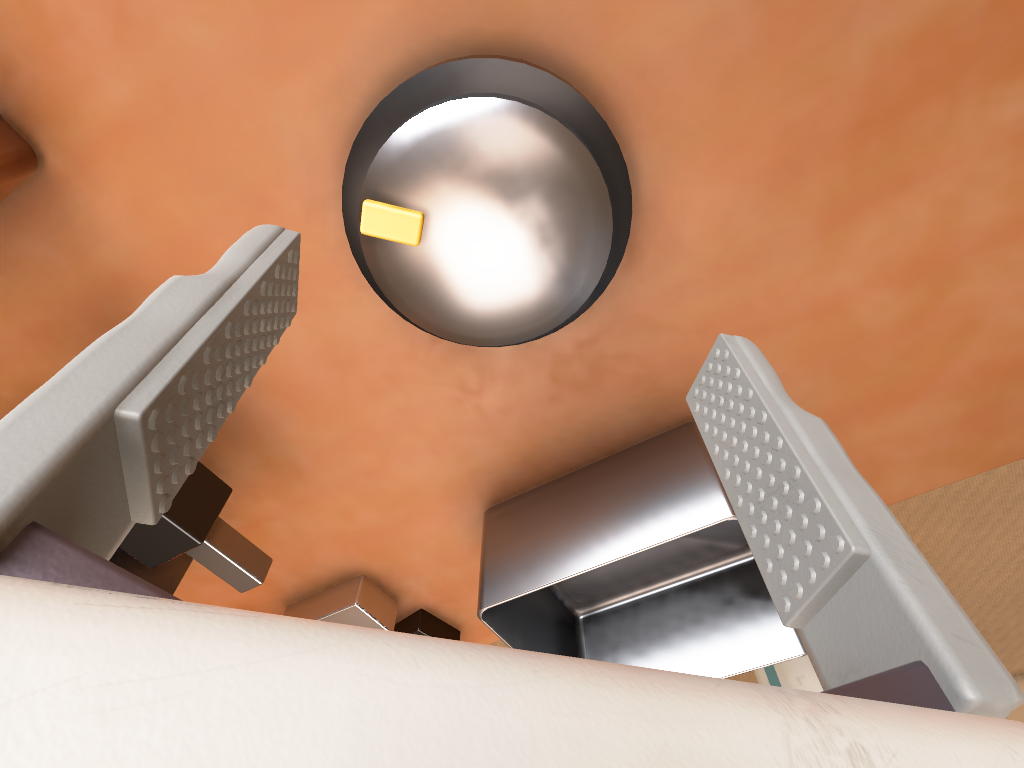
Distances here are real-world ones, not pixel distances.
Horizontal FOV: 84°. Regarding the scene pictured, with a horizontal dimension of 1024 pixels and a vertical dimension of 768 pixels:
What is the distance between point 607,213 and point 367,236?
0.380ft

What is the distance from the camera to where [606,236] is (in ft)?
0.913

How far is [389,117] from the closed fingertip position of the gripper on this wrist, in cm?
17.4

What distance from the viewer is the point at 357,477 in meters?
0.424

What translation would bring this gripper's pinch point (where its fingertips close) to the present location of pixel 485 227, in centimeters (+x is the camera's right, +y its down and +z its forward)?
(-1.2, -5.8, 12.3)

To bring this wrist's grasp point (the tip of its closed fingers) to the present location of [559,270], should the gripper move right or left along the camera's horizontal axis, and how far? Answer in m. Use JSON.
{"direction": "right", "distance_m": 0.024}

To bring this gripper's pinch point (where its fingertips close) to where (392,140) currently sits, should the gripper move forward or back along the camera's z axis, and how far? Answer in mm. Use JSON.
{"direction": "forward", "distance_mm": 109}

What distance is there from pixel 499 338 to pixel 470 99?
11.6 centimetres

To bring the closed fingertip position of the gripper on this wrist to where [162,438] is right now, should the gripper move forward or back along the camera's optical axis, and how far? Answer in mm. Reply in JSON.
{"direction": "back", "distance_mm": 65}

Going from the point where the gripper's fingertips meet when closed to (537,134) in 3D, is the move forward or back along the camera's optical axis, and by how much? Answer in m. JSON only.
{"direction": "forward", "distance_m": 0.104}

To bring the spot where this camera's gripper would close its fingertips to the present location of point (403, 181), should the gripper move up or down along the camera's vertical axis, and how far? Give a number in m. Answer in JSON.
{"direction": "up", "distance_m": 0.076}

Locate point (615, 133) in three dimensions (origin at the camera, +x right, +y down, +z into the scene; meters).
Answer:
(0.052, -0.127, 0.291)

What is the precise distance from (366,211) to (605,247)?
0.115m

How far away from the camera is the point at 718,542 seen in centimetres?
45.9

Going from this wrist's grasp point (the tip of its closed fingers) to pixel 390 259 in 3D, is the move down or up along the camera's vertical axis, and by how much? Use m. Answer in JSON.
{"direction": "up", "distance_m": 0.045}

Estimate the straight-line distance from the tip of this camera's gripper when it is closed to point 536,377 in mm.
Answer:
229

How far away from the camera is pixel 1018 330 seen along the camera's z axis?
13.92 inches

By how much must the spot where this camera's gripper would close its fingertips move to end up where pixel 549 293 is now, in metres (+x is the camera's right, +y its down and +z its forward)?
(0.019, -0.030, 0.144)

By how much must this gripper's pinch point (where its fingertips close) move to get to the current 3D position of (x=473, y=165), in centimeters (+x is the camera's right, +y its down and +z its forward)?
(-1.7, -8.2, 10.9)

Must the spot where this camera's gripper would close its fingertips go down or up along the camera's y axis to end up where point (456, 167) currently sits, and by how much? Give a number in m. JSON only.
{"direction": "up", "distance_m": 0.081}
